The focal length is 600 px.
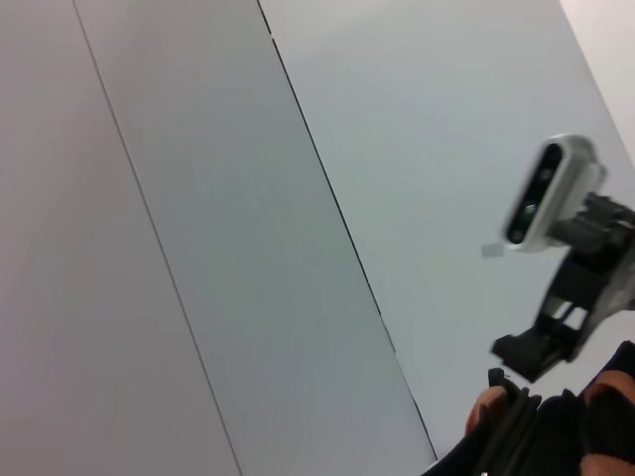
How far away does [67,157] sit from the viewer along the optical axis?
1.799 feet

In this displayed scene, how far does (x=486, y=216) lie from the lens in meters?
0.840

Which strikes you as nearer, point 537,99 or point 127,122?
point 127,122

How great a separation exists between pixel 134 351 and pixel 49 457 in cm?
11.6

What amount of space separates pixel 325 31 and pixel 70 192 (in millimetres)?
520

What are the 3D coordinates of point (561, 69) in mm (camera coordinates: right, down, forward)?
(322, -220, 785)

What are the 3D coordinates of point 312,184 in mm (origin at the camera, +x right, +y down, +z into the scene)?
(2, -83, 896)

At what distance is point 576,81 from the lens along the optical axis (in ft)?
2.555

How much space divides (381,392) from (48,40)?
59.5 centimetres

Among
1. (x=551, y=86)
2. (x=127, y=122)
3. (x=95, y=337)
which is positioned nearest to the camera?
(x=95, y=337)

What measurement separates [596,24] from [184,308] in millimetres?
620

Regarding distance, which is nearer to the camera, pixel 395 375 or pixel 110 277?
pixel 110 277

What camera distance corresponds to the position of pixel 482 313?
85.6cm

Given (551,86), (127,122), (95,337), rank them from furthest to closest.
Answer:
(551,86)
(127,122)
(95,337)

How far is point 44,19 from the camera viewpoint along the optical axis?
23.15 inches

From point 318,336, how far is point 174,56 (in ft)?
1.280

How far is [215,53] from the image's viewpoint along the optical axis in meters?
0.811

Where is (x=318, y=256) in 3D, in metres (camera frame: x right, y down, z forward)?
(0.011, 0.022, 0.841)

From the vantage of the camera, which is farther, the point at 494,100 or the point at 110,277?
the point at 494,100

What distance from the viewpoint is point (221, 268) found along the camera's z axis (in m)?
0.665

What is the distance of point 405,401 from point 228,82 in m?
0.518

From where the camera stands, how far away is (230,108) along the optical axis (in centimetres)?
79.3

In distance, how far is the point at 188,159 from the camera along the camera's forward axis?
0.685 meters
